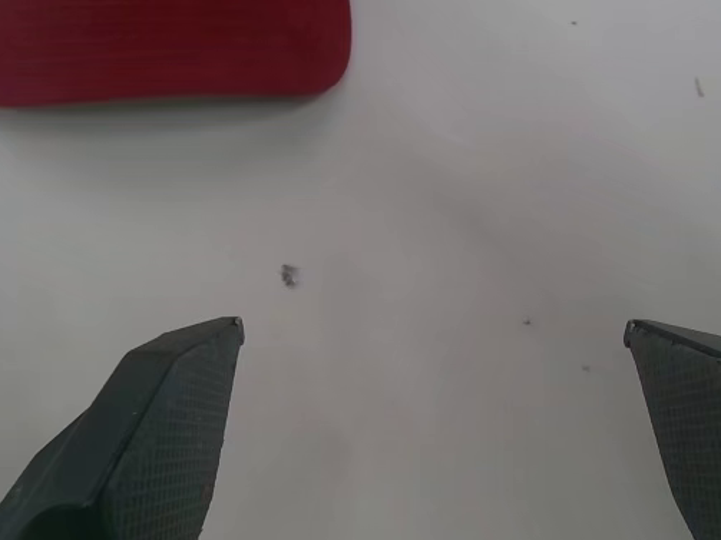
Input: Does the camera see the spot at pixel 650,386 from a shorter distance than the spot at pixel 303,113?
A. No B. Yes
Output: B.
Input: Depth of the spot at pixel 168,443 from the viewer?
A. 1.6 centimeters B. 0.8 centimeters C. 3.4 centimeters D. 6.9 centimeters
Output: D.
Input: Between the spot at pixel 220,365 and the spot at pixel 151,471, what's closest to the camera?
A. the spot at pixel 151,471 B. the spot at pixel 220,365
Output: A.
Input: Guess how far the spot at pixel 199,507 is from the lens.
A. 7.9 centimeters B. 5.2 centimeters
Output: A.
